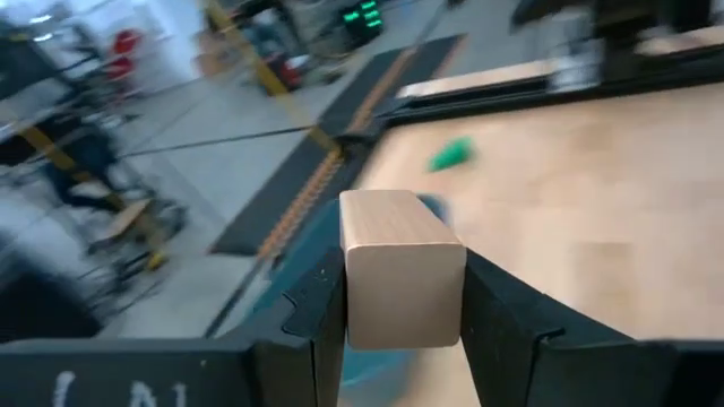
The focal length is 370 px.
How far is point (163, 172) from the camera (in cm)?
362.2
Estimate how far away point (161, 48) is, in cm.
509.2
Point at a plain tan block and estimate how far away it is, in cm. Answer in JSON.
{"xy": [401, 268], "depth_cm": 8.9}
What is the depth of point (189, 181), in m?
3.227
